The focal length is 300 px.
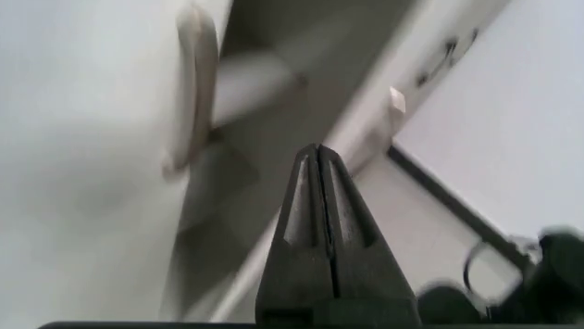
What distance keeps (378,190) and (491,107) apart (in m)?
0.508

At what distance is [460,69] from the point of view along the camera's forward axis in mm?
1067

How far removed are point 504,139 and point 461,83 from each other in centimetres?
25.3

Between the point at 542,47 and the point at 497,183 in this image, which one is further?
the point at 497,183

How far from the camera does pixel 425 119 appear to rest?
121.4 centimetres

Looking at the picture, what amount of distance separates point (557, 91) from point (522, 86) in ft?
0.305

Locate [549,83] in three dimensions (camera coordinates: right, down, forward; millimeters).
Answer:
(815, -256, 933)

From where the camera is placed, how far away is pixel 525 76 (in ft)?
3.152

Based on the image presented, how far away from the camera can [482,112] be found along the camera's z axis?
3.524ft

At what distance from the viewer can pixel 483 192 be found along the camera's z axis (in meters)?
1.144

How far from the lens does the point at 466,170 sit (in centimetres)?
118.0

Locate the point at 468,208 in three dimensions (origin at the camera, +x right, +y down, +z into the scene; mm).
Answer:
(689, 170, 1156)

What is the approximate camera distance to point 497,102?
3.391ft

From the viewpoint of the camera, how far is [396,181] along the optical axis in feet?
4.355

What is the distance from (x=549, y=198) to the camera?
1.012 m

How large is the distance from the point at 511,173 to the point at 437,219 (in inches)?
12.19

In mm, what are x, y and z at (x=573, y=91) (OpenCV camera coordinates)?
(855, -223, 895)

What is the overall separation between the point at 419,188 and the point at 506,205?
329 millimetres

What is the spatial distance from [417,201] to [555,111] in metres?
0.548
